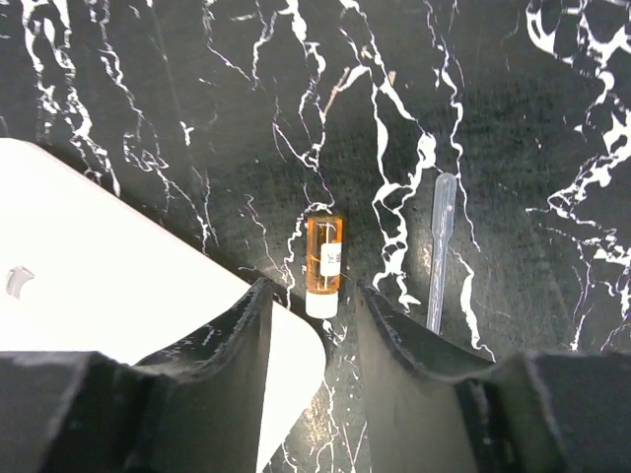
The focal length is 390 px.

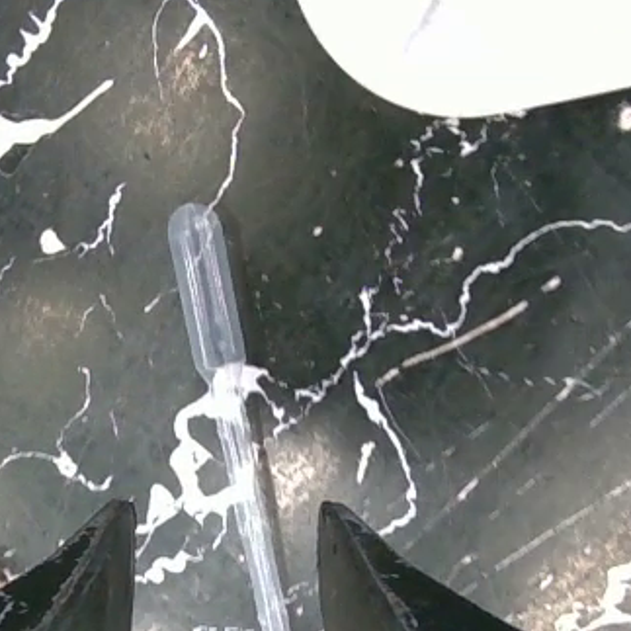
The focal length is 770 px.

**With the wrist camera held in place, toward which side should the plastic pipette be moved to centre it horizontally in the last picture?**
Right.

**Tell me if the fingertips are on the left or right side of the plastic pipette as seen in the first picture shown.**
Left.

